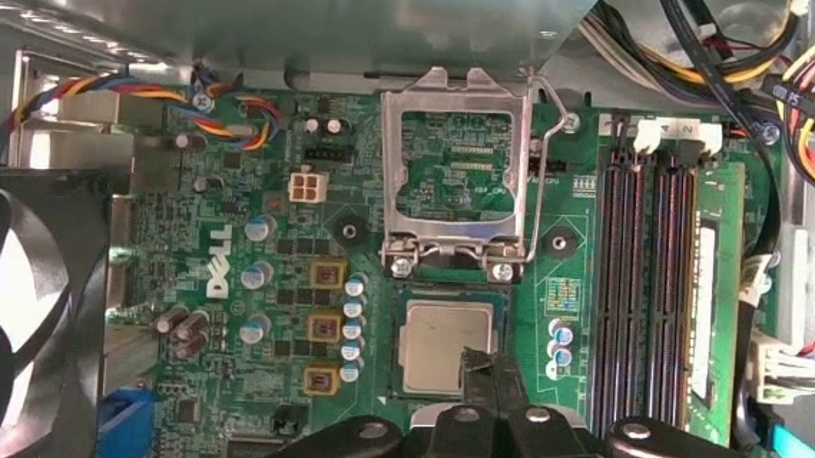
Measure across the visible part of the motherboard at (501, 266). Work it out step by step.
Physical size ≈ 21.1 cm
Opposite edges: (124, 298), (744, 246)
Size in the image = √((744 - 124)² + (298 - 246)²) = 622 px
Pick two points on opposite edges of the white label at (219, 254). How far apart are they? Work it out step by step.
Physical size ≈ 2.5 cm
Opposite edges: (217, 298), (221, 230)
Size in the image = √((221 - 217)² + (298 - 230)²) = 68 px
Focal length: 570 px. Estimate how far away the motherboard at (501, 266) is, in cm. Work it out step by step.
Depth = focal length × physical size / size in the image = 570 × 21.1 / 622 = 19.3 cm
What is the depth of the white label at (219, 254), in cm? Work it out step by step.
Depth = focal length × physical size / size in the image = 570 × 2.5 / 68 = 21.0 cm
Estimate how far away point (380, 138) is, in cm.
20.7
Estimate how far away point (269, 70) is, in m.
0.217
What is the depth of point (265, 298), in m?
0.205
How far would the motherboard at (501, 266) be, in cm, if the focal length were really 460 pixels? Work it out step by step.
Depth = focal length × physical size / size in the image = 460 × 21.1 / 622 = 15.6 cm
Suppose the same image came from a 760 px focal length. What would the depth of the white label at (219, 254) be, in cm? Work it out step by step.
Depth = focal length × physical size / size in the image = 760 × 2.5 / 68 = 27.9 cm
